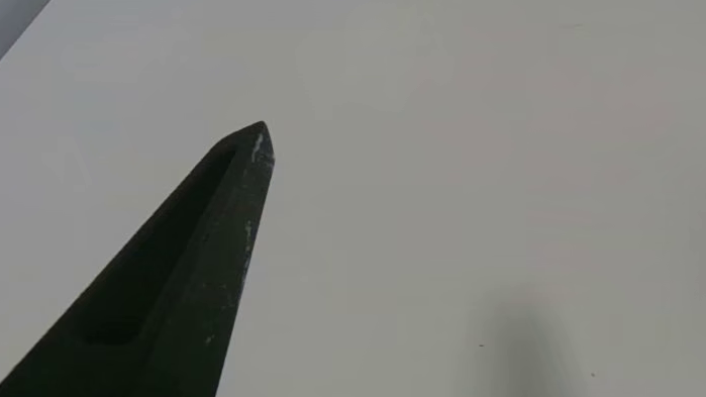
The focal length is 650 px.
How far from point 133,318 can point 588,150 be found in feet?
0.647

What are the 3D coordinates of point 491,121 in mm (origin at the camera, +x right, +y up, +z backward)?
(56, 31, -258)

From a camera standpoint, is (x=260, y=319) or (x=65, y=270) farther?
(x=65, y=270)

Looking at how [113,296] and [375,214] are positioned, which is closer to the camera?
[113,296]

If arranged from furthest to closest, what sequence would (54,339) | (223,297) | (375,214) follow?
(375,214) → (223,297) → (54,339)

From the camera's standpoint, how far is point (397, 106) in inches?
10.75

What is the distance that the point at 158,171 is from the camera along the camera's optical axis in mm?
269

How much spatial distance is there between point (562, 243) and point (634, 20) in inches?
5.61

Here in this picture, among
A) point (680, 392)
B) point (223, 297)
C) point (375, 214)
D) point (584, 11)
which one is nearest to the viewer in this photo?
point (223, 297)

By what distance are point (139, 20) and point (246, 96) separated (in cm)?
9.7

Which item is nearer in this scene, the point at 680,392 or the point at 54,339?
the point at 54,339

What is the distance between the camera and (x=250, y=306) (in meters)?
0.217

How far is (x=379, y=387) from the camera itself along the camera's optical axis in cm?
19.0

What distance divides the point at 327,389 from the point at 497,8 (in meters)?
0.207

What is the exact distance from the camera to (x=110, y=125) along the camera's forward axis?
11.50 inches

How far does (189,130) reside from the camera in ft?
0.927

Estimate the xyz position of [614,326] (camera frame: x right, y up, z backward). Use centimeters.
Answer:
(7.9, -3.9, -18.8)

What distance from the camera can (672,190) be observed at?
0.220 m

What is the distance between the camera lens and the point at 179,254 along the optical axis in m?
0.092

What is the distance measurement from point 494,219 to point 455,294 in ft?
0.110

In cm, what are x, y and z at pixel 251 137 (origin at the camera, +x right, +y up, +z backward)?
(-1.7, 1.1, -11.8)

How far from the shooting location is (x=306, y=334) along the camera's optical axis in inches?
8.13

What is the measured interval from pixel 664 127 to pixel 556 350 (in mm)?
110
